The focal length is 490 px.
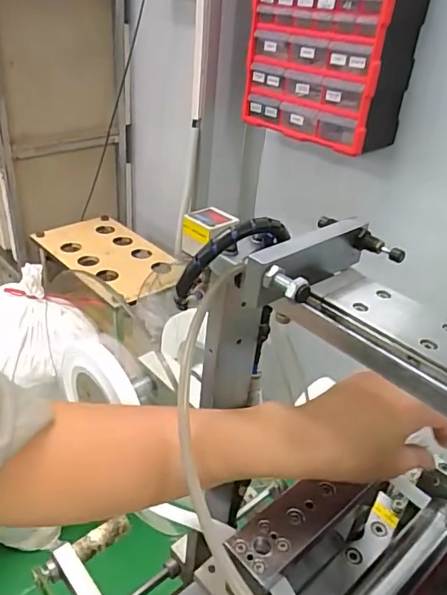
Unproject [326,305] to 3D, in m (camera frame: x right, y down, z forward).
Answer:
(0.057, 0.004, 0.279)

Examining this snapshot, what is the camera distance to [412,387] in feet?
0.833

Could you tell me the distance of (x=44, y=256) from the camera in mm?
1437

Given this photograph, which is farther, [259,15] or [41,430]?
[259,15]

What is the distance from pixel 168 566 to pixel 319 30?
108.9cm

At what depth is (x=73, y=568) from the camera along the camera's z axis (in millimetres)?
560

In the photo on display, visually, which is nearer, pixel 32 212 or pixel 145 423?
pixel 145 423

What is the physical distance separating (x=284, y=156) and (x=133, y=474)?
132.0 cm

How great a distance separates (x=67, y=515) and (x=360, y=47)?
1038 millimetres

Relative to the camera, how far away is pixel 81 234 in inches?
59.29

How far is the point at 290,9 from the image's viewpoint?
3.684ft

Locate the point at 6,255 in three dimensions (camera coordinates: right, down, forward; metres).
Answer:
(-0.774, -0.149, 1.720)

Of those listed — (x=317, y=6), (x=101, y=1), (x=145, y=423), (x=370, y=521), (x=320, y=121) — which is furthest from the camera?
(x=101, y=1)

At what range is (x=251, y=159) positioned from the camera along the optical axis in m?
1.527

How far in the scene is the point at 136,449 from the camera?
1.016ft

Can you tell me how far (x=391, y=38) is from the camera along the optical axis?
3.424 feet

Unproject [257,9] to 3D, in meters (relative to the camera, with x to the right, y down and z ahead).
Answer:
(0.079, -0.687, 1.165)

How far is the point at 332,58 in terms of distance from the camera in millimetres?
1064

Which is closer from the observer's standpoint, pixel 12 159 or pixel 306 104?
pixel 306 104

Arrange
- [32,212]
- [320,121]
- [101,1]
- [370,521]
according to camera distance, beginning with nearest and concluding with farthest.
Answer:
[370,521] → [320,121] → [101,1] → [32,212]

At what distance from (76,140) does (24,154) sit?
15.7 cm

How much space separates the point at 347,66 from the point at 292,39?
180 mm

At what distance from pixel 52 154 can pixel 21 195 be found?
0.178 m
